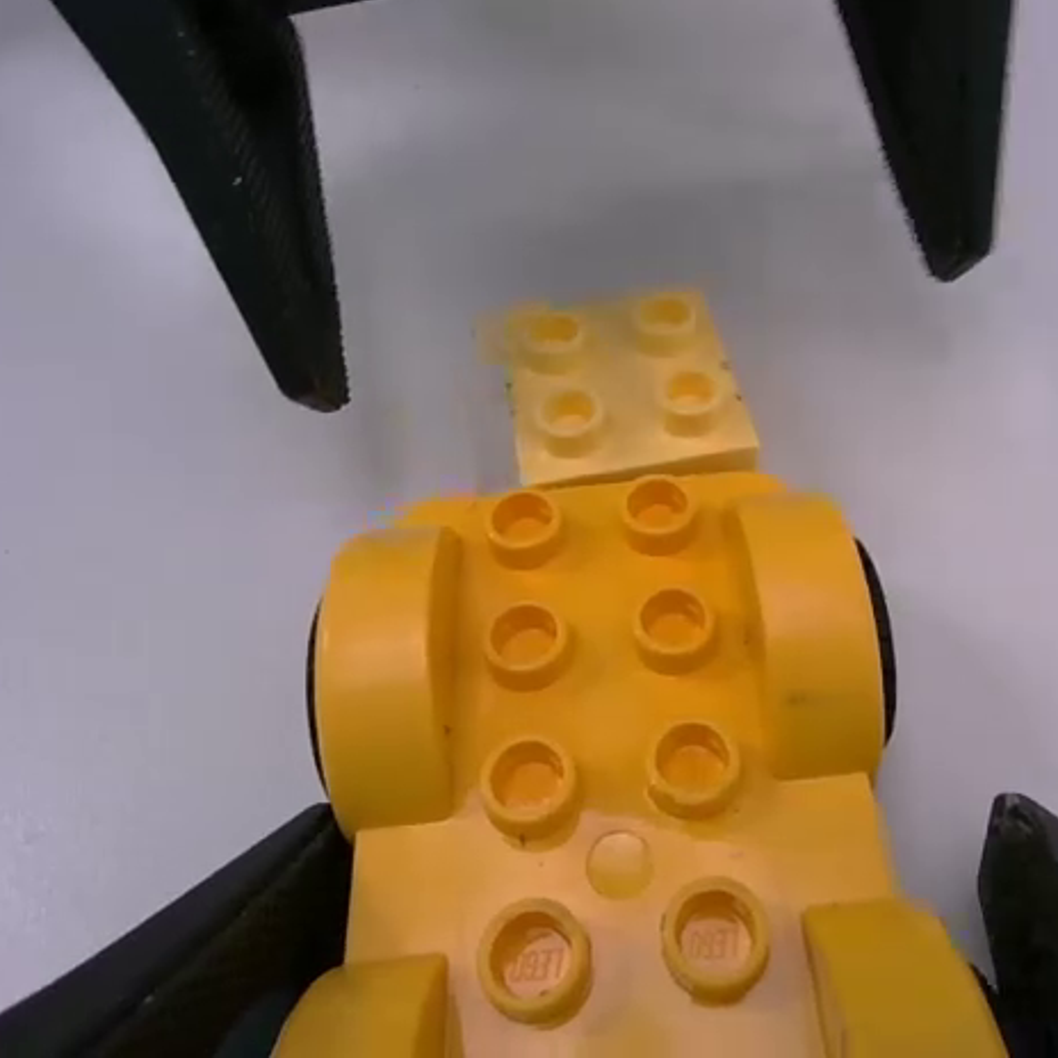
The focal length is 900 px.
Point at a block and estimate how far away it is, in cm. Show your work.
Location: (621, 386)
Edge pixels: (510, 401), (732, 377)
Apparent span = sqrt((732 - 510)^2 + (401 - 377)^2) = 223 px
Physical span ≈ 3.1 cm
Distance from the camera = focal length * physical span / apparent span = 900 * 3.1 / 223 = 12.5 cm
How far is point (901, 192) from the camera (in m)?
0.13
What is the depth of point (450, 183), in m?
0.19
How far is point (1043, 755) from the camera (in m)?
0.11
